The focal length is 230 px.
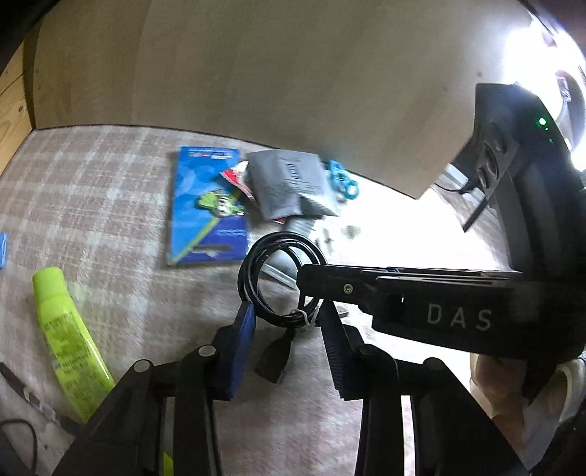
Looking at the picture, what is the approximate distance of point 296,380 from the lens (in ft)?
0.44

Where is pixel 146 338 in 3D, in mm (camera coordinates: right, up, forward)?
(-93, -59, 116)

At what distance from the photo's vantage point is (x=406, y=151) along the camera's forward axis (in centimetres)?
23.8

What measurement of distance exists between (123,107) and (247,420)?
0.33 meters

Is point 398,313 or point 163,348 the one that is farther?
point 163,348

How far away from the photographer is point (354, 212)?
23.1 centimetres

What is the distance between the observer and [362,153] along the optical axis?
248 millimetres

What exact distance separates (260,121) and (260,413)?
26.3 centimetres

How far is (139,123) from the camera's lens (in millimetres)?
197

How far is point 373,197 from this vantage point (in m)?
0.26

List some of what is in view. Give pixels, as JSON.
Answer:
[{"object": "coiled black cable", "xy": [280, 282]}, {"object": "yellow-green tube", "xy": [70, 341]}]

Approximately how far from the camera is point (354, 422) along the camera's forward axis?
13.0cm

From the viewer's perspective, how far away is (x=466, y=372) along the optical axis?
0.577 ft

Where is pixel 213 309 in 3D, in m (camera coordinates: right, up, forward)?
(-0.052, -0.042, 0.141)

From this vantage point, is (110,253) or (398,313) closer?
(398,313)

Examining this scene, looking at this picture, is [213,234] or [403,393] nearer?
[403,393]

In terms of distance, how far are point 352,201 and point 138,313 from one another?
0.23m

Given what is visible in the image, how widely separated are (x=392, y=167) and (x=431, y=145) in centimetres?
6.3
